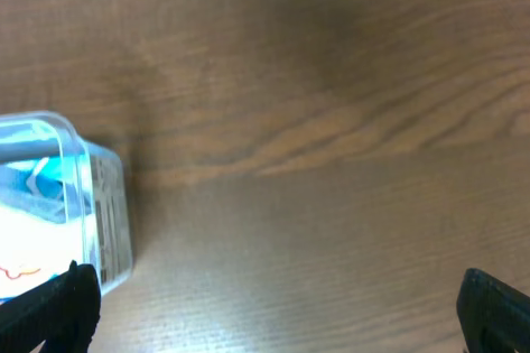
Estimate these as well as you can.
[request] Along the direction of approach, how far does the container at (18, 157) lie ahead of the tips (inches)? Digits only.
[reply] 7.1
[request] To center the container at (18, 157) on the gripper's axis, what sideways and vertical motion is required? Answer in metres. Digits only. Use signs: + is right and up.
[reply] [-0.201, -0.040]
